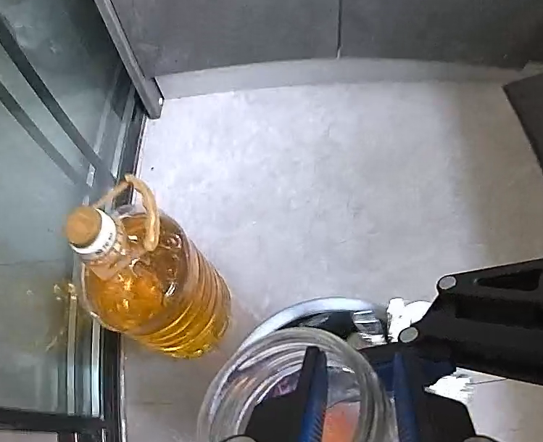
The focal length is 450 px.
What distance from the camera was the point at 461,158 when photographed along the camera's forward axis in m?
0.708

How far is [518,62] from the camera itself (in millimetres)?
731

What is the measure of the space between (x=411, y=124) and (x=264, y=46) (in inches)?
11.55

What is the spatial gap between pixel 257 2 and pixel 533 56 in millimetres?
518

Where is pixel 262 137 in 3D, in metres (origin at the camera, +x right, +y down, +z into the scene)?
(-0.019, -0.142, 0.757)

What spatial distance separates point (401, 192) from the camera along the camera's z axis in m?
0.691

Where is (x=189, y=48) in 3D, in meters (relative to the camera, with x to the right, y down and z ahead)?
(-0.156, -0.307, 0.755)

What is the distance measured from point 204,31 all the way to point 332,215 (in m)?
0.383

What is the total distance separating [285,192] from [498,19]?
0.472 m

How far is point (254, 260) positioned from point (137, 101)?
15.10 inches

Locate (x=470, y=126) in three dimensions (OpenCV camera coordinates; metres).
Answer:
(0.348, -0.177, 0.736)

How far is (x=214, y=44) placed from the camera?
748 millimetres

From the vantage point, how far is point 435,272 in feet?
2.077

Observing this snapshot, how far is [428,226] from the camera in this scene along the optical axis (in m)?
0.664

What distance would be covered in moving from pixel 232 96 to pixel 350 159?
25.2cm

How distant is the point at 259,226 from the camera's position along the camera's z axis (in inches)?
27.18

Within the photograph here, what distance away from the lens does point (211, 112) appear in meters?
0.790

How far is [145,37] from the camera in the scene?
72.0 centimetres
